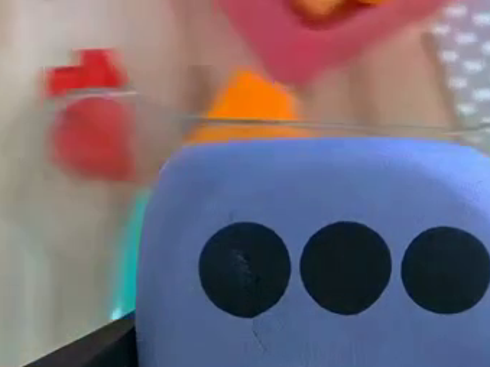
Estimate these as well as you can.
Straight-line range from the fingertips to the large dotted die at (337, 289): 2.4 centimetres.
